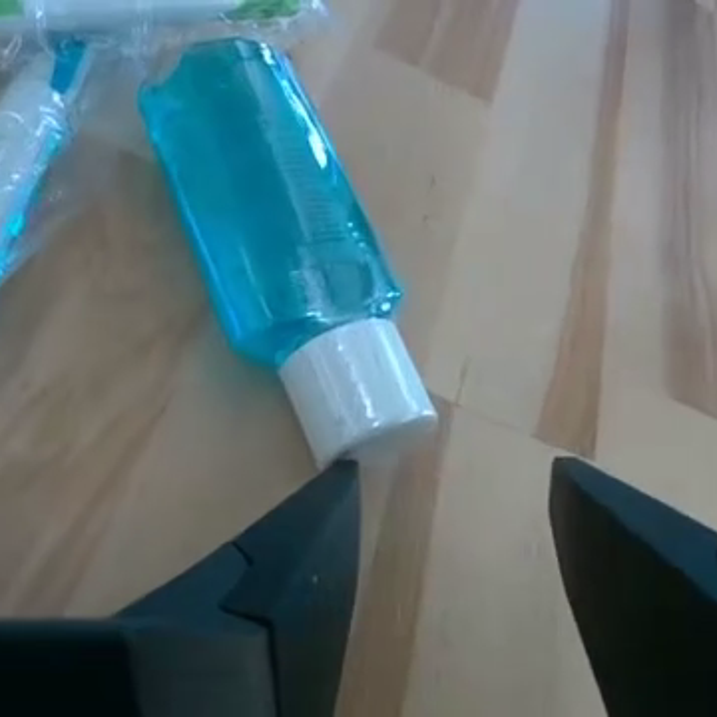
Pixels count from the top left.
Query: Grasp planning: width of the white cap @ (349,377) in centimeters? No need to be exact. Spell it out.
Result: Two centimetres
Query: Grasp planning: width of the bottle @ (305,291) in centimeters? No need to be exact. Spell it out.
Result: Three centimetres
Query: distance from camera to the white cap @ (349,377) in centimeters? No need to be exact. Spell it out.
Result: Eleven centimetres
